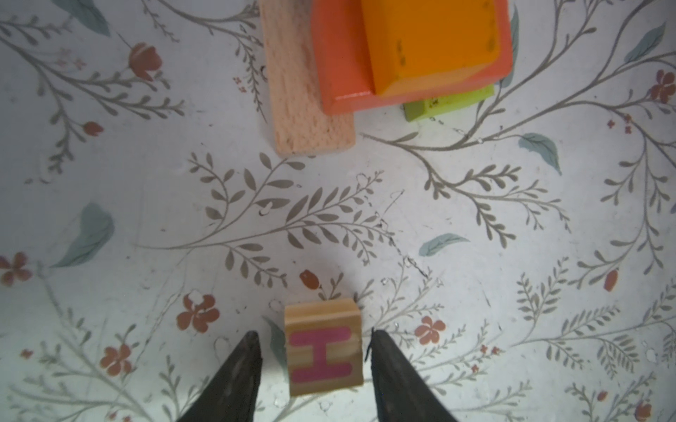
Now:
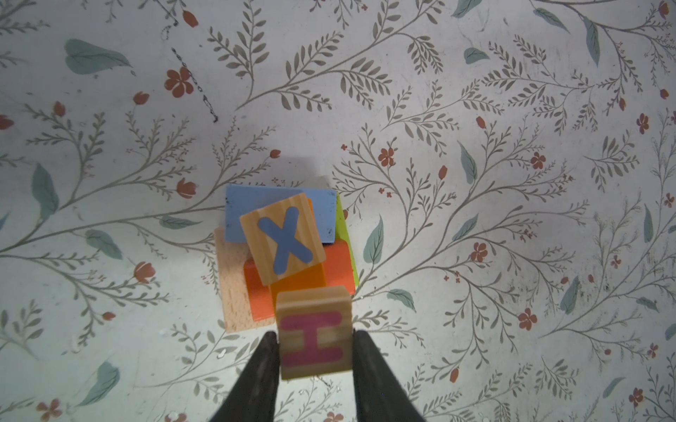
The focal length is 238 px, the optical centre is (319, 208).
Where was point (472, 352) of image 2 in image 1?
[640, 247]
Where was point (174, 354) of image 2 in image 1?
[194, 202]
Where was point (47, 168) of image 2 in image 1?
out of view
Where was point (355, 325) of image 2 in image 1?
[468, 185]
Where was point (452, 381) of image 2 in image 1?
[607, 289]
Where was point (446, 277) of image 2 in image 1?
[610, 123]
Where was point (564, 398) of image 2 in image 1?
out of view
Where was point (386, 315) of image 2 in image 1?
[515, 175]
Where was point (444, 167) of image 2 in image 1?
out of view
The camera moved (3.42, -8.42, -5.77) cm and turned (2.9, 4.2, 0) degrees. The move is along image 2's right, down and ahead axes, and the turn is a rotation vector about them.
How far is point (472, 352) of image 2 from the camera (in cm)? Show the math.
Same point in image 1: (640, 247)
Lens distortion: small, but non-square pixels can throw off triangulation
Depth by eye ≈ 19.4 cm
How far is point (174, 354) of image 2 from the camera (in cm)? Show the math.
Same point in image 1: (194, 202)
Lens distortion: small, but non-square pixels can throw off triangulation
Depth by eye ≈ 15.0 cm
